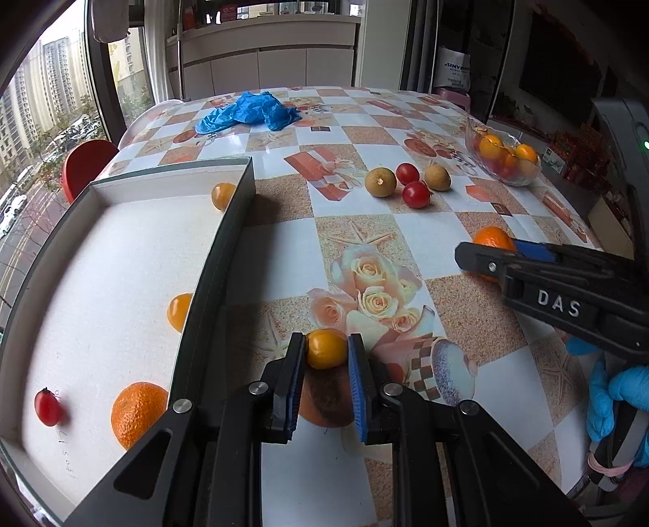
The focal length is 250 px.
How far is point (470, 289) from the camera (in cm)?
15.4
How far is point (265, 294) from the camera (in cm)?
14.6
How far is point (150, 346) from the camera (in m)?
0.116
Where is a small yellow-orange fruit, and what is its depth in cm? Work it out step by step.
Position in the image: (327, 349)
Opposite edges: (326, 328), (327, 369)
Size in the image = √((327 − 326)² + (369 − 328)²) = 41 px
Physical size ≈ 2.0 cm
Depth = focal length × physical size / size in the image = 250 × 2.0 / 41 = 12.2 cm
